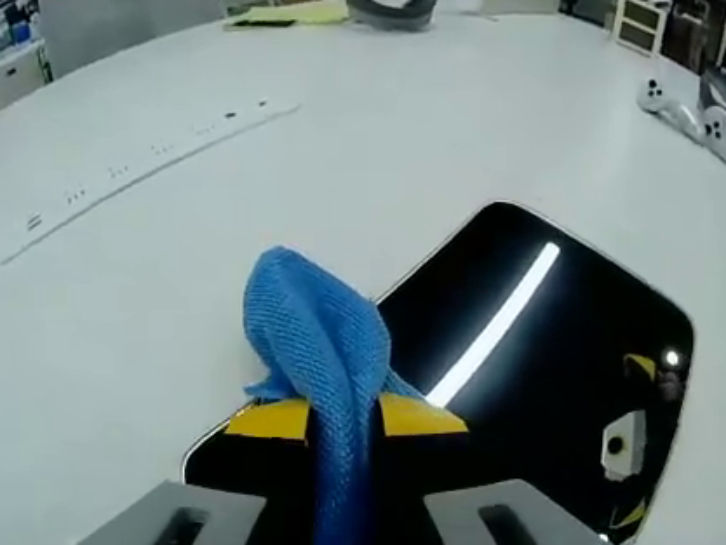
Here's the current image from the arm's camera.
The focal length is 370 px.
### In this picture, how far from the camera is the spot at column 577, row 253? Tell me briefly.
Approximately 7.4 in.

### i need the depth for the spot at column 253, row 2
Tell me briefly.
Estimated at 86.7 in.

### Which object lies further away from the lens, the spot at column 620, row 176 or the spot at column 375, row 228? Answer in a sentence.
The spot at column 620, row 176 is the more distant one.

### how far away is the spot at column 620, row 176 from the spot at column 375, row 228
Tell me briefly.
Estimated: 9.1 in.

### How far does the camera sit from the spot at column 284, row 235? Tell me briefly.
Maybe 7.8 in.

